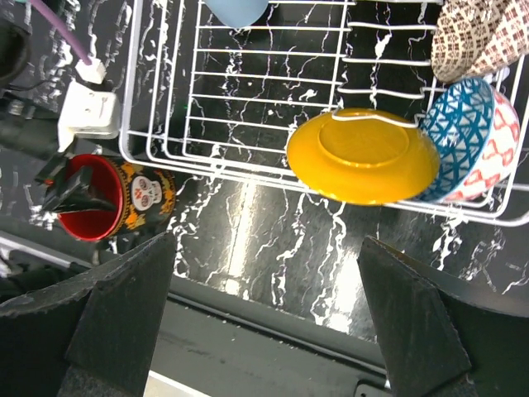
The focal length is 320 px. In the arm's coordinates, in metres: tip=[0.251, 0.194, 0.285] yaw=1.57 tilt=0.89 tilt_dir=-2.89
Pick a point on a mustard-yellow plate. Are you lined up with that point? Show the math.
Mustard-yellow plate: pixel (366, 161)
Spot straight below the gripper: (330, 213)
Error right in the picture ~ 0.045 m
Error up in the picture ~ 0.053 m
Picture right, in the arm's axes = (cos(yaw), sin(yaw)) = (cos(1.57), sin(1.57)) = (0.001, 1.000)
Picture up, in the arm's axes = (-sin(yaw), cos(yaw)) = (-1.000, 0.001)
Move = error right * picture right + error up * picture up = 0.045 * (0.001, 1.000) + 0.053 * (-1.000, 0.001) = (-0.053, 0.045) m
New position = tip + move = (0.251, 0.194) + (-0.053, 0.045) = (0.198, 0.239) m
Distance to move = sqrt((-0.053)**2 + 0.045**2) = 0.070 m
Lined up (within 0.02 m)? 0.070 >= 0.02, so no
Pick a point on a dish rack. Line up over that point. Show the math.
Dish rack: pixel (226, 155)
Spot straight below the gripper: (330, 213)
Error right in the picture ~ -0.141 m
Error up in the picture ~ 0.080 m
Picture right, in the arm's axes = (cos(yaw), sin(yaw)) = (cos(1.57), sin(1.57)) = (0.001, 1.000)
Picture up, in the arm's axes = (-sin(yaw), cos(yaw)) = (-1.000, 0.001)
Move = error right * picture right + error up * picture up = -0.141 * (0.001, 1.000) + 0.080 * (-1.000, 0.001) = (-0.080, -0.141) m
New position = tip + move = (0.251, 0.194) + (-0.080, -0.141) = (0.171, 0.053) m
Distance to move = sqrt((-0.080)**2 + (-0.141)**2) = 0.162 m
Lined up to begin with (within 0.02 m)? 0.162 >= 0.02, so no
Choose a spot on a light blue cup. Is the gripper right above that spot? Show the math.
Light blue cup: pixel (237, 14)
Spot straight below the gripper: (330, 213)
Error right in the picture ~ -0.101 m
Error up in the picture ~ 0.240 m
Picture right, in the arm's axes = (cos(yaw), sin(yaw)) = (cos(1.57), sin(1.57)) = (0.001, 1.000)
Picture up, in the arm's axes = (-sin(yaw), cos(yaw)) = (-1.000, 0.001)
Move = error right * picture right + error up * picture up = -0.101 * (0.001, 1.000) + 0.240 * (-1.000, 0.001) = (-0.240, -0.101) m
New position = tip + move = (0.251, 0.194) + (-0.240, -0.101) = (0.011, 0.093) m
Distance to move = sqrt((-0.240)**2 + (-0.101)**2) = 0.260 m
Lined up (within 0.02 m)? 0.260 >= 0.02, so no
